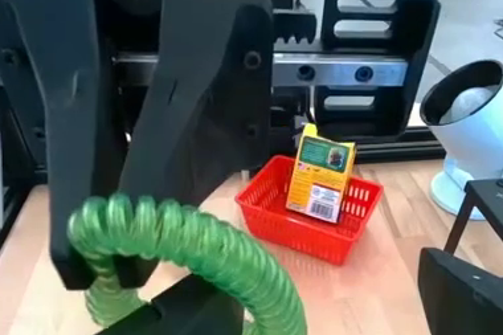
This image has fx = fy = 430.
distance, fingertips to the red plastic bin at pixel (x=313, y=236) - 382 millimeters
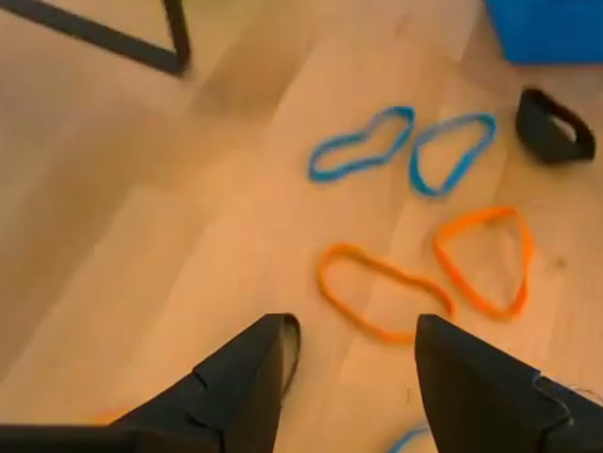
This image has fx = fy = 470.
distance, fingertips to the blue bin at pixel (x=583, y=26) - 285 millimeters
